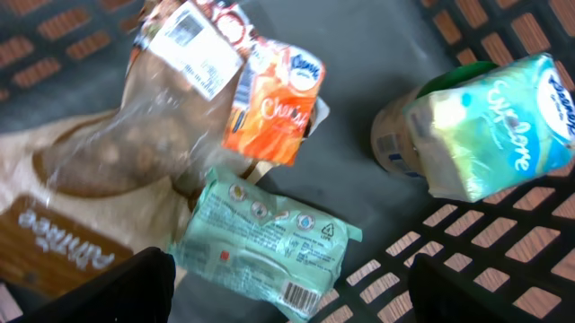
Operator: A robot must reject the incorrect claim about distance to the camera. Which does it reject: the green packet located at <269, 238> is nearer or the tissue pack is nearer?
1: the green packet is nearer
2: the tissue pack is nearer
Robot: 1
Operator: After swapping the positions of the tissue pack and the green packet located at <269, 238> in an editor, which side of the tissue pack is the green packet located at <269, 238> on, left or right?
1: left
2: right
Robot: 2
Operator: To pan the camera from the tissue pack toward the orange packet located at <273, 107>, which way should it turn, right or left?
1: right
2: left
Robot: 2
